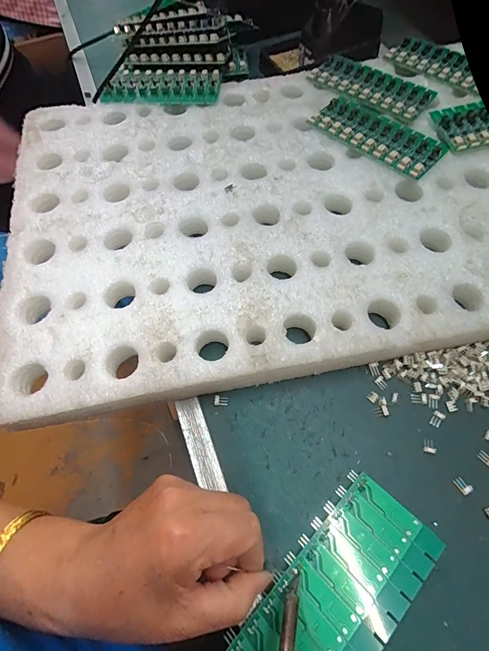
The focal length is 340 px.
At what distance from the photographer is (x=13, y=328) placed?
0.274 metres

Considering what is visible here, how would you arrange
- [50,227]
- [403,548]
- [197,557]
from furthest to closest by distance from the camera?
[50,227] → [403,548] → [197,557]

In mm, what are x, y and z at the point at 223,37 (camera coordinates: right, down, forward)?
(-25, -356, 420)

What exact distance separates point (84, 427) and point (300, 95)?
1.001 m

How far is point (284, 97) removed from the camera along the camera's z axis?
1.322ft

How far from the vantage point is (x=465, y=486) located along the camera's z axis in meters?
0.243

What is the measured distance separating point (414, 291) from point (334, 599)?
0.741 feet

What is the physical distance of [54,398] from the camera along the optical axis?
9.82 inches

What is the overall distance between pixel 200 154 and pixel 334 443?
313 millimetres

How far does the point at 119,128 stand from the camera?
386 mm

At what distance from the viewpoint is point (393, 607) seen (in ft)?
0.676

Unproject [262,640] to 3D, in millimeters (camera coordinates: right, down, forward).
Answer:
(11, 190, 205)

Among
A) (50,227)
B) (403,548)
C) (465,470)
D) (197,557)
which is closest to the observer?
(197,557)

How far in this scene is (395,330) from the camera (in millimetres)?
270

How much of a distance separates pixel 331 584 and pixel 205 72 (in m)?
0.525

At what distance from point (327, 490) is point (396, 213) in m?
0.249

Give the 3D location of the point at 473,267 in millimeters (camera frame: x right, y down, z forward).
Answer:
(193, -49, 288)

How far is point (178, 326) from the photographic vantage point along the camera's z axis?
0.271 meters

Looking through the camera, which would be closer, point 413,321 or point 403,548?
point 403,548

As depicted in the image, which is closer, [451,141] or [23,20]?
[451,141]

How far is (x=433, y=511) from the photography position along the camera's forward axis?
9.44 inches

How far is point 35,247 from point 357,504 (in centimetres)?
34.4

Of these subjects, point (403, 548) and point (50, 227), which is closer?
point (403, 548)
